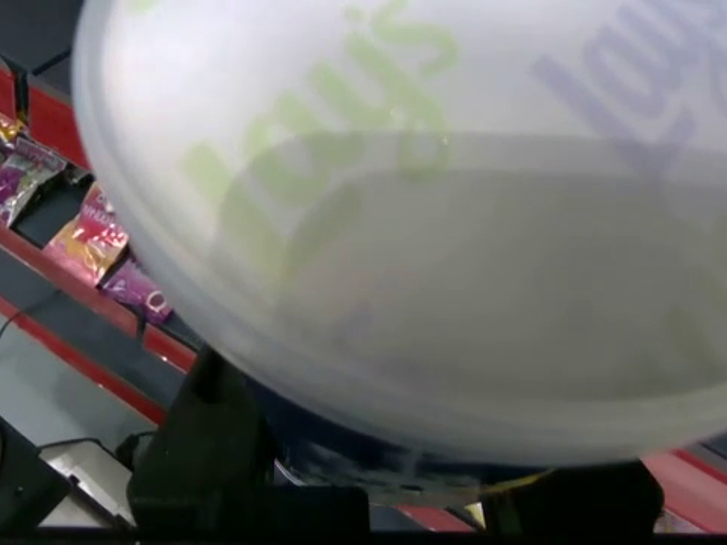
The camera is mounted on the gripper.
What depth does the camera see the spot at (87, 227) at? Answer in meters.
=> 0.734 m
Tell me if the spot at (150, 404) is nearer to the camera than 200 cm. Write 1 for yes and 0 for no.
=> 1
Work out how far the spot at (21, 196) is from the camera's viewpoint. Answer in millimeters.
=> 742 mm
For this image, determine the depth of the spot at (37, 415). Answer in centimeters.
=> 104.4 cm
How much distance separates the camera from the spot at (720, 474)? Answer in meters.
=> 0.285 m
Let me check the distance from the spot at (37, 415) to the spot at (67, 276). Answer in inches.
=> 20.6 in
